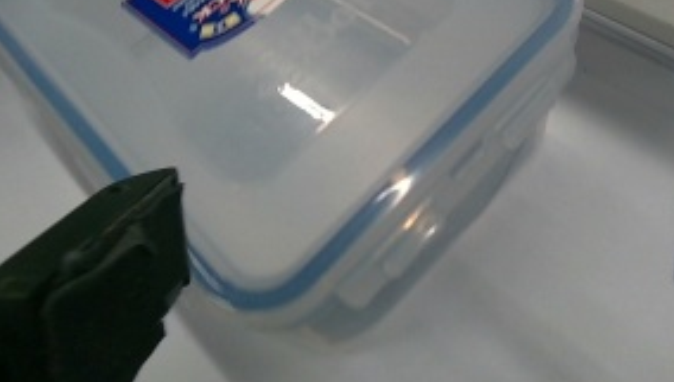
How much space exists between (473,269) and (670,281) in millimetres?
60

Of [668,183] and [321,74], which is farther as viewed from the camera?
[668,183]

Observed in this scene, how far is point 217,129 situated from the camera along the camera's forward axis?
0.133 m

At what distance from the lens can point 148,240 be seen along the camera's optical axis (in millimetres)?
78

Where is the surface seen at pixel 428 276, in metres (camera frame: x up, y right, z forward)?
(-0.028, 0.031, 0.173)

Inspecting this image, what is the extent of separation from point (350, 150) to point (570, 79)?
118 mm

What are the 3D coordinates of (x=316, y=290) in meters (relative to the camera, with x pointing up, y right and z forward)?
(-0.021, -0.004, 0.111)

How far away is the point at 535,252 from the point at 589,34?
9.8 cm

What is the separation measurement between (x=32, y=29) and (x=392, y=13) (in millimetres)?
122

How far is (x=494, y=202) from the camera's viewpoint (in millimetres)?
178

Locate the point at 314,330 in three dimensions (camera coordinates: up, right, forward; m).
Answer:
(-0.046, -0.007, 0.175)

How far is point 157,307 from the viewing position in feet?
0.264

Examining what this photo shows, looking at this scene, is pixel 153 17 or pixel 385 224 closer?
pixel 385 224

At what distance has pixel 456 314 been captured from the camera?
0.541ft

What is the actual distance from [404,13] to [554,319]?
4.03 inches

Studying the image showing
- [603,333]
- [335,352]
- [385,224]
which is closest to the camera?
[385,224]

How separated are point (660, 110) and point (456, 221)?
0.086 meters

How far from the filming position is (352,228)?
11.2 cm

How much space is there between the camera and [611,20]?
0.191 meters

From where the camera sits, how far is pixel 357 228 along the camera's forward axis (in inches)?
4.41

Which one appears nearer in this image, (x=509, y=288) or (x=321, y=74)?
(x=321, y=74)

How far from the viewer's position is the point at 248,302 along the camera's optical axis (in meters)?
0.112

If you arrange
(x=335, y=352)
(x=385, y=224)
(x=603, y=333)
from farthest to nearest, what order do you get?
(x=335, y=352)
(x=603, y=333)
(x=385, y=224)
